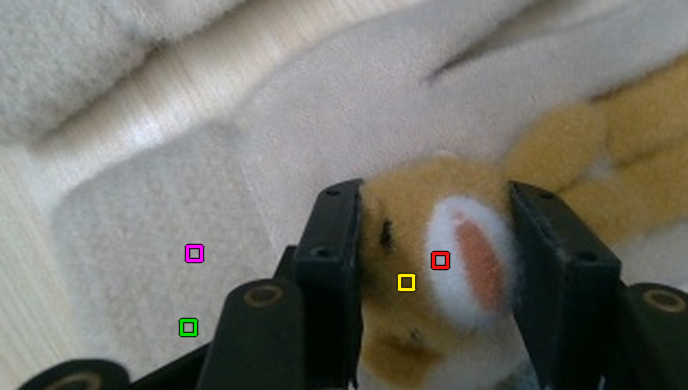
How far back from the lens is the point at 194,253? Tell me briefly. 0.125 m.
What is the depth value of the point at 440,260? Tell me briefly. That's 0.078 m.
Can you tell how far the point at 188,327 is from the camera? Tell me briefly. Close to 0.118 m.
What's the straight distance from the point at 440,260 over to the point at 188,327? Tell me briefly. 0.069 m or so.
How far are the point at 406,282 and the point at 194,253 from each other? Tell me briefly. It's about 0.065 m.
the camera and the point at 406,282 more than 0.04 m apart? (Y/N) Y
